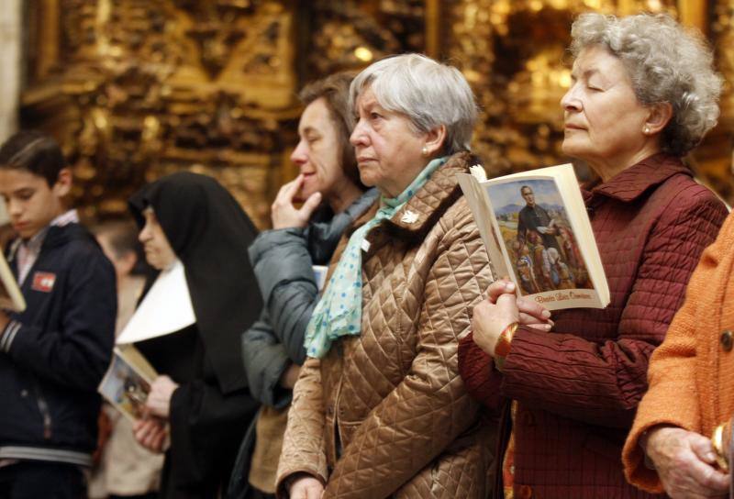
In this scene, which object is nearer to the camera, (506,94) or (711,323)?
(711,323)

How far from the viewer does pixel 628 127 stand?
3951 millimetres

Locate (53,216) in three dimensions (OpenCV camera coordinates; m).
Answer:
(-1.09, -0.12, 6.95)

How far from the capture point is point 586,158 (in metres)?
4.07

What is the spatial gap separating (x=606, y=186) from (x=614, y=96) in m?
0.20

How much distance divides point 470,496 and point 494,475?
14cm

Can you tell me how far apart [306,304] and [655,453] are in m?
2.16

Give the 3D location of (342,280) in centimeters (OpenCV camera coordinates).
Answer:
(-6, 7, 462)

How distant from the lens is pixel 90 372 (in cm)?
641

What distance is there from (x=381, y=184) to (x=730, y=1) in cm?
540

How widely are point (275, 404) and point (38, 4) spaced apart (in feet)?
18.9

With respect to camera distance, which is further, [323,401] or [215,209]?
[215,209]

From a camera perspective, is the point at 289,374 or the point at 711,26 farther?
the point at 711,26

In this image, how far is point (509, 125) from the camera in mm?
10382

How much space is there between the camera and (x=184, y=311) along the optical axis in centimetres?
620

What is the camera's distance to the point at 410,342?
429 centimetres

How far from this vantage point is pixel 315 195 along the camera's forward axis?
568cm

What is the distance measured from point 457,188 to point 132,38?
594cm

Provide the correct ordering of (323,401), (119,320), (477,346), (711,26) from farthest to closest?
(711,26), (119,320), (323,401), (477,346)

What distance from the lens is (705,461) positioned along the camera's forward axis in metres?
3.07

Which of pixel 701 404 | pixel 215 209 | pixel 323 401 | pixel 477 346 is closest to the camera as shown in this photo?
pixel 701 404

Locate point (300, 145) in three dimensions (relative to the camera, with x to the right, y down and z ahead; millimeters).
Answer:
(-193, -302, 5780)

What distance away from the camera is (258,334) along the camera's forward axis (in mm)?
5616
